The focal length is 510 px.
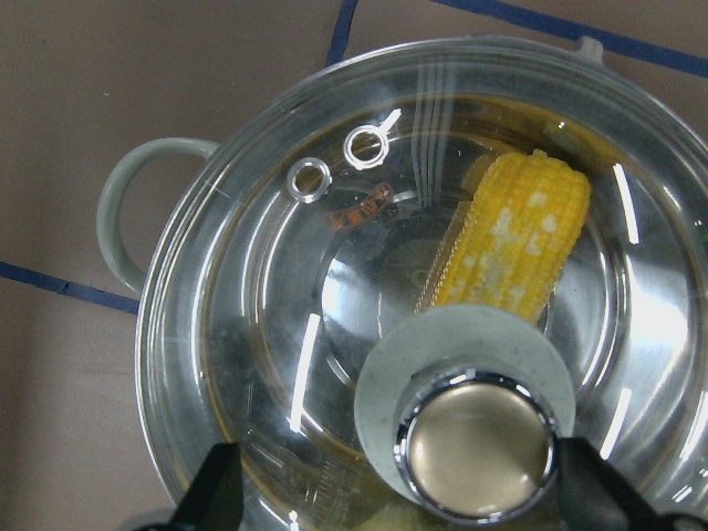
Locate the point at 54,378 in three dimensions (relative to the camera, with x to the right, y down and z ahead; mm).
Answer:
(-210, 79, 358)

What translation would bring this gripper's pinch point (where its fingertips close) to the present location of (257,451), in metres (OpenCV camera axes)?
(-0.058, 0.030, 0.081)

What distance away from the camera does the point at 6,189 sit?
33.9cm

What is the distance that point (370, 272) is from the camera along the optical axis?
29.9 centimetres

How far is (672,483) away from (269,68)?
0.299 metres

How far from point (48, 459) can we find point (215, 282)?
25.9 cm

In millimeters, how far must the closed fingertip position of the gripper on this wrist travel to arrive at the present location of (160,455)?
101

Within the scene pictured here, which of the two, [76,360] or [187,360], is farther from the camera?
[76,360]

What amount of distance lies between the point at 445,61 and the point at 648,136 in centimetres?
7.8

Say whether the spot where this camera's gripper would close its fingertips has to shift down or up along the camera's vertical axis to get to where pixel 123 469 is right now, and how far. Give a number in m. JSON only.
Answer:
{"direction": "down", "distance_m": 0.088}

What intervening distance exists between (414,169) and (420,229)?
1.60 inches

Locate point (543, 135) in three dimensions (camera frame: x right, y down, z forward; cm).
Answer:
(7.8, -5.4, 21.5)

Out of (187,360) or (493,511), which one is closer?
(493,511)

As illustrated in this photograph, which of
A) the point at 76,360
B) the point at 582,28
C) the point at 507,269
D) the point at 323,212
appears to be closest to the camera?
the point at 507,269

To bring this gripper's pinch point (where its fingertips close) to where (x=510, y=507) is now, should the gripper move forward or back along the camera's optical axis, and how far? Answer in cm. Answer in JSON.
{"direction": "back", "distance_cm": 2.1}

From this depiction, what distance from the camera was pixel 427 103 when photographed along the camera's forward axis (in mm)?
196

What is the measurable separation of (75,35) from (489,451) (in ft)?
1.116

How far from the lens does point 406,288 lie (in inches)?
11.85

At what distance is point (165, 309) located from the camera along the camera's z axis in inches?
7.98

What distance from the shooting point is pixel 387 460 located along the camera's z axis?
0.162 meters

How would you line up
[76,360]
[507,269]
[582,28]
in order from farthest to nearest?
[76,360], [582,28], [507,269]

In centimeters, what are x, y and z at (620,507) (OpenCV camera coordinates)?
(5.6, 5.2, 10.9)

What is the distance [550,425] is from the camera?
0.137 meters

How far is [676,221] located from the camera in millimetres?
198

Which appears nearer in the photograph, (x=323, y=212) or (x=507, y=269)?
(x=507, y=269)

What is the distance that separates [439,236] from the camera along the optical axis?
29.6 centimetres

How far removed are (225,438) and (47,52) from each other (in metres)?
0.270
